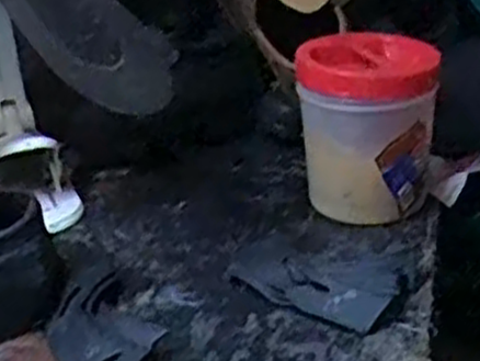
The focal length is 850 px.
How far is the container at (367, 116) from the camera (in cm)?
74.0
